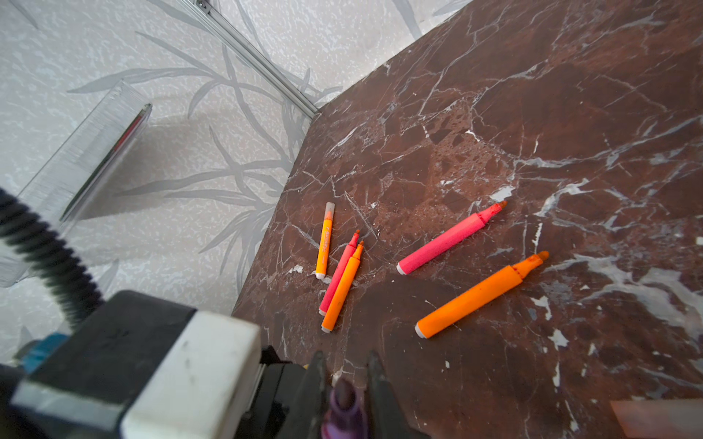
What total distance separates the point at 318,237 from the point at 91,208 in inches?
18.08

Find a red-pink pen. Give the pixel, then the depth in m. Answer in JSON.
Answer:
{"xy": [340, 271], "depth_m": 0.346}

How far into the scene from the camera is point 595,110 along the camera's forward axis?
0.215 m

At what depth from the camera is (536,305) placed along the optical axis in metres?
0.187

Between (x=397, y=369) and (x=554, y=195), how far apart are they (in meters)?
0.204

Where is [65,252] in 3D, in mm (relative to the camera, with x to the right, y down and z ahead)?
(-89, 9, 80)

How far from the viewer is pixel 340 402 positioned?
67mm

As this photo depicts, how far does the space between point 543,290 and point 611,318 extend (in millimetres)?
37

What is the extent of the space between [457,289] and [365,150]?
0.302 metres

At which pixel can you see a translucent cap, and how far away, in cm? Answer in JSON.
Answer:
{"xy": [331, 207], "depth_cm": 44.7}

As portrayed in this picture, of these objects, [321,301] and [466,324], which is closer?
[466,324]

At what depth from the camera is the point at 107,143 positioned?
1.418 feet

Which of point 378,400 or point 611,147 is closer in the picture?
point 378,400

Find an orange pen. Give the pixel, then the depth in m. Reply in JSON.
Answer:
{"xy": [325, 239], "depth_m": 0.412}

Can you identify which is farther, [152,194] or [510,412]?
[152,194]

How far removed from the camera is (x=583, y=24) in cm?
25.7

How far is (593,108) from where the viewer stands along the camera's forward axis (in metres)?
0.217

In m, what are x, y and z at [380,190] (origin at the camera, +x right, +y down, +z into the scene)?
(0.058, -0.045, 0.380)

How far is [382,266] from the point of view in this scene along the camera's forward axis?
1.025 ft

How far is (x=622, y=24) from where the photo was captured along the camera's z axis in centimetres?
22.9
